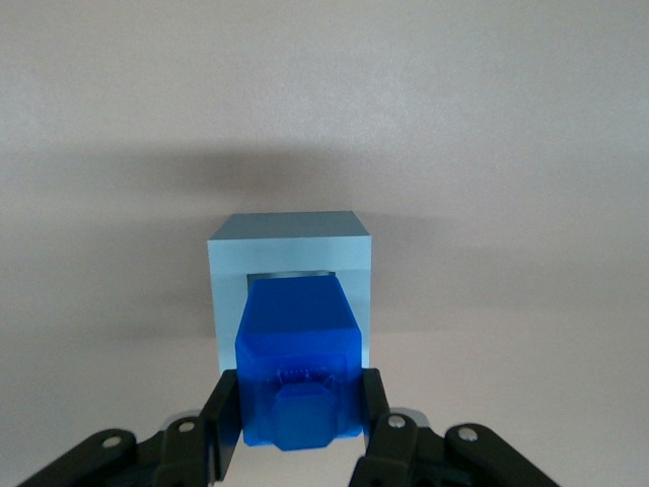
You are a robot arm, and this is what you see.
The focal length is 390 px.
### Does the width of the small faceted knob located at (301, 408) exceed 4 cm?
no

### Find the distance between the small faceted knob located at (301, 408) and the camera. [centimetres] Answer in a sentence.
The small faceted knob located at (301, 408) sits 13.1 cm from the camera.

